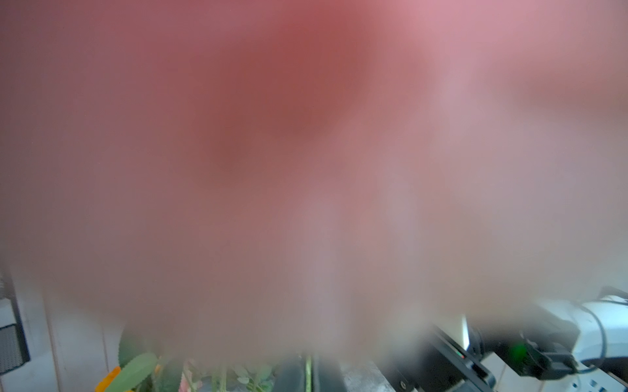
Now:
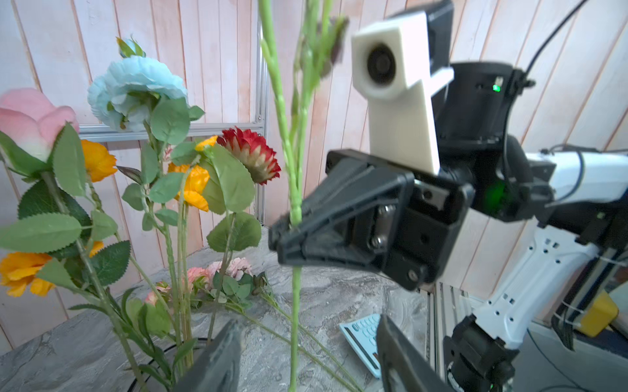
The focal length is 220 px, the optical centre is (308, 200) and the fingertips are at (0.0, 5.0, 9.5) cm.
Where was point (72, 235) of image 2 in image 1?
[150, 368]
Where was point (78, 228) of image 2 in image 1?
[154, 362]
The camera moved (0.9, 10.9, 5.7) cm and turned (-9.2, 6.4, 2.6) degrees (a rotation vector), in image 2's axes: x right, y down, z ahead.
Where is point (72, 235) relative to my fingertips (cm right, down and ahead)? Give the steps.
Match in image 1: (150, 368)
Lens distortion: small, but non-square pixels can throw off triangulation
Estimated depth ≈ 17.1 cm
Right of the camera ≈ -18.5 cm
Down from the camera ≈ 2.5 cm
From the fingertips = (right, down, depth) − fingertips = (-18.5, 2.5, 17.1) − (0.0, 5.0, 9.5) = (-18.5, -2.5, 7.6) cm
Would the fingertips close on that exact spot? no
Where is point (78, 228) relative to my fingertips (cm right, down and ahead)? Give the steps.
Match in image 1: (154, 362)
Lens distortion: small, but non-square pixels can throw off triangulation
Estimated depth ≈ 17.4 cm
Right of the camera = (x − centre x) × depth ÷ focal length = (78 − 308) × 17.4 ÷ 220 = -18.2 cm
Down from the camera = (y − centre y) × depth ÷ focal length = (228 − 200) × 17.4 ÷ 220 = 2.2 cm
From the fingertips = (right, down, depth) − fingertips = (-18.2, 2.2, 17.4) − (0.0, 5.0, 9.5) = (-18.2, -2.8, 7.9) cm
Would the fingertips close on that exact spot? no
